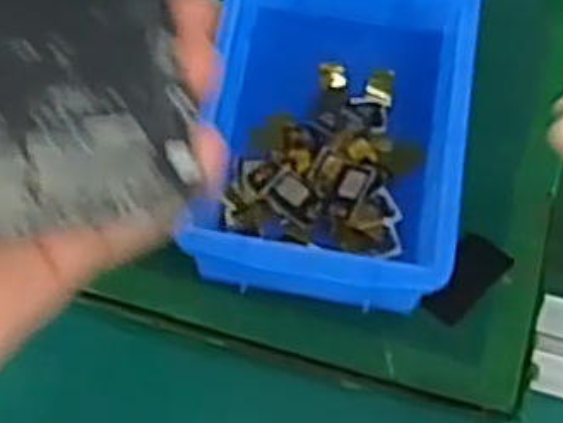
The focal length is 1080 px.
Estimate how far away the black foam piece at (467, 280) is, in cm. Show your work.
Opposite edges: (492, 241), (438, 321)
Physical size ≈ 3.8 cm
Size in pixels = √((492 − 438)² + (321 − 241)²) = 97 px
Depth = focal length × physical size ÷ size in pixels = 1080 × 3.8 ÷ 97 = 42.3 cm
